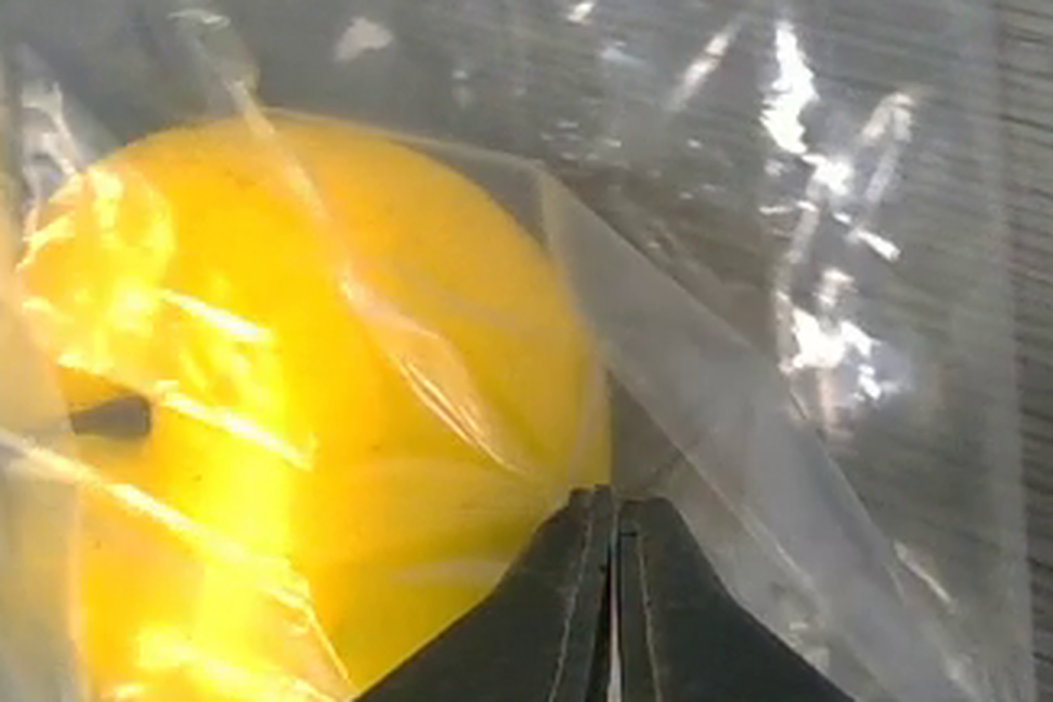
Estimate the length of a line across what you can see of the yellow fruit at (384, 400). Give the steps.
Physical size ≈ 6.8 cm
Edges: (60, 451), (599, 367)
Size in pixels = sqrt((599 - 60)^2 + (451 - 367)^2) = 546 px
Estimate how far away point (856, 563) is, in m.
0.18
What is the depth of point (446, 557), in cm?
14.1
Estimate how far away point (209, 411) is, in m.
0.14
